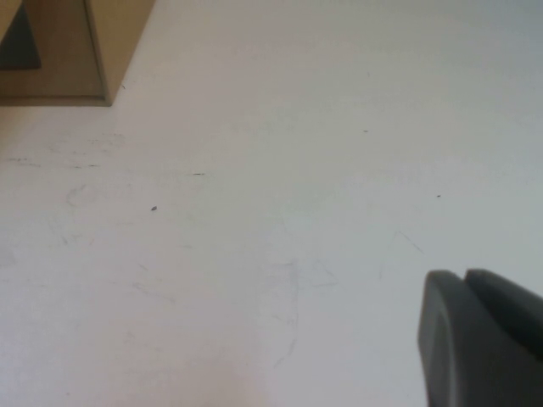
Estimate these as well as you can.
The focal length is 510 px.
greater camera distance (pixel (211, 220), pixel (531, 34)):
Pixel (531, 34)
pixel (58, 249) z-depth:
12.3 inches
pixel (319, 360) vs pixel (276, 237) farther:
Pixel (276, 237)
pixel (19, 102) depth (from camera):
17.5 inches
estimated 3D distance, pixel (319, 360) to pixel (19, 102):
13.6 inches
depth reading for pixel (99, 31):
16.2 inches
